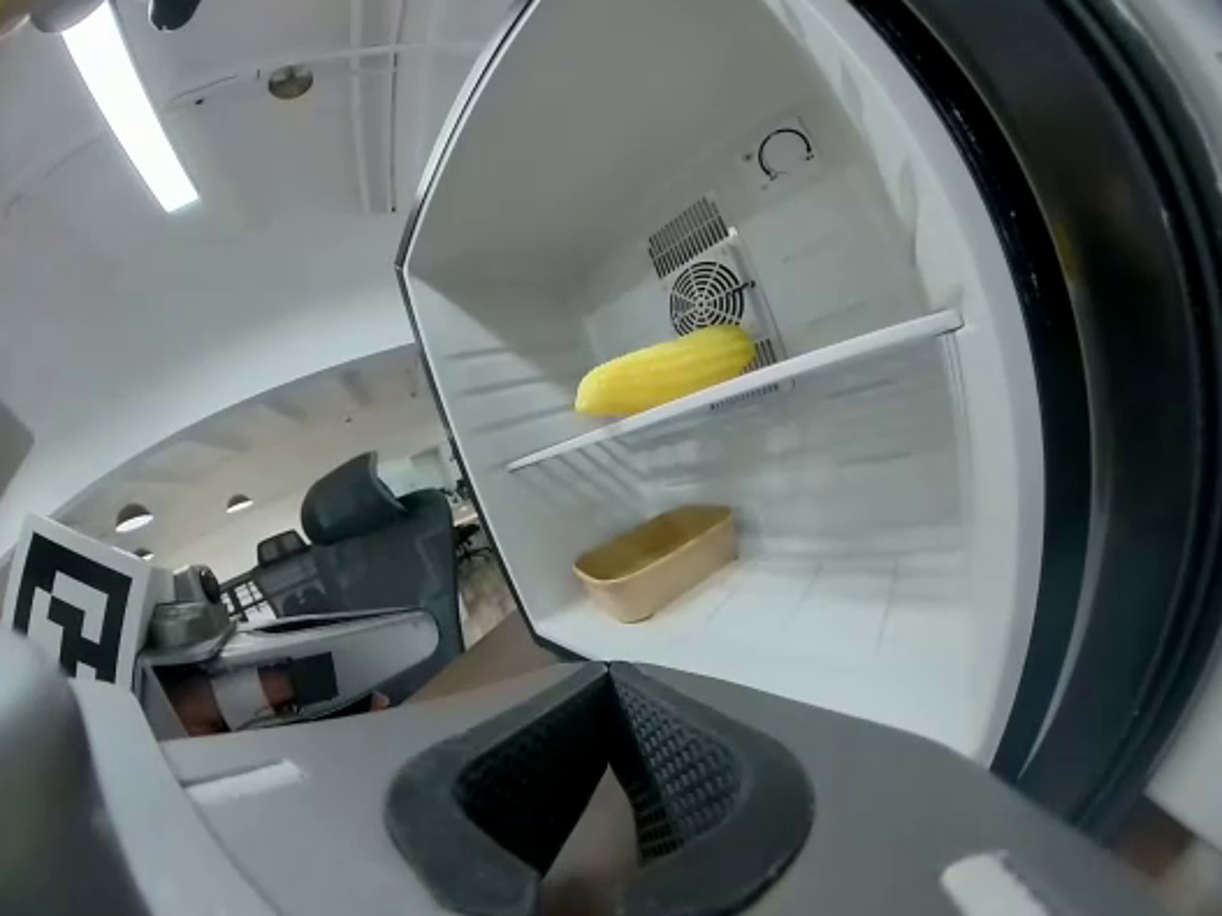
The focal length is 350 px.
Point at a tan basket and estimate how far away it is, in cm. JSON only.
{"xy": [638, 573], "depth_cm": 29.8}
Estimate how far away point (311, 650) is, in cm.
10.1
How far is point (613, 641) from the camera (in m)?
0.300
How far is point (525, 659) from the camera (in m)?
0.421
